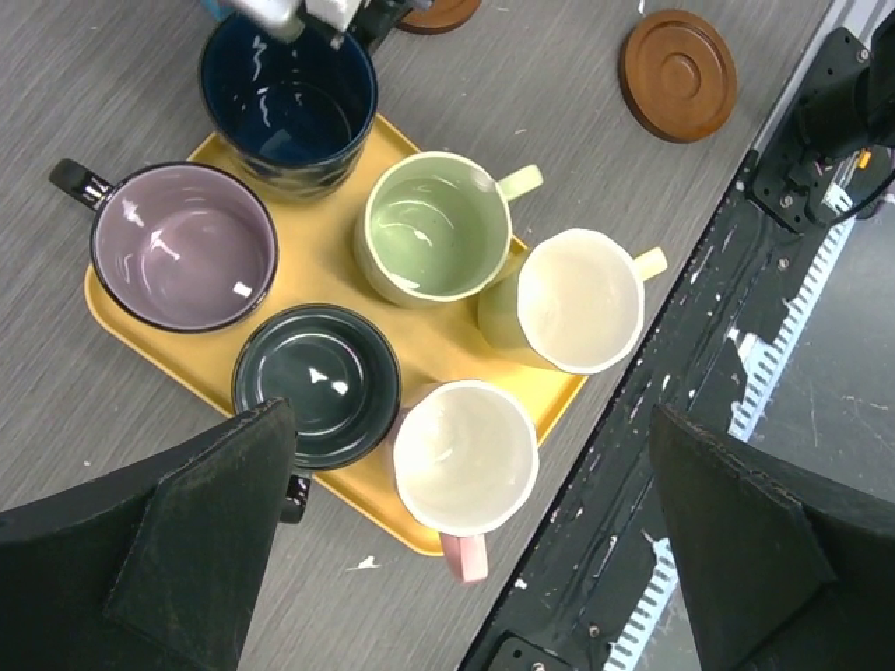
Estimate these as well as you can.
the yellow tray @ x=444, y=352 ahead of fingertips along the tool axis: 19.4 centimetres.
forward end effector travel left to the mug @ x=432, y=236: 25.3 centimetres.
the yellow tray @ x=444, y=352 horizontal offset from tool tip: Left 2.3 centimetres.
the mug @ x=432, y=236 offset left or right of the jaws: Left 3.1 centimetres.
